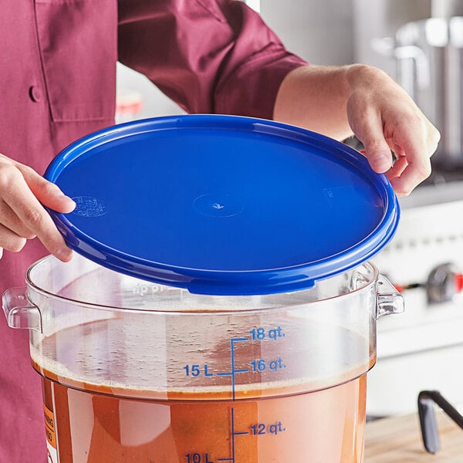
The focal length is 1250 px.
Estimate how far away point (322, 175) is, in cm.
120.0
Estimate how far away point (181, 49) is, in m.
1.68
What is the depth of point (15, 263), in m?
1.59
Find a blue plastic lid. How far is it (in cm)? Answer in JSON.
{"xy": [221, 204], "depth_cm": 112.9}
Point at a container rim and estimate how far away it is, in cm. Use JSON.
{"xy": [198, 311], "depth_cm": 118.8}
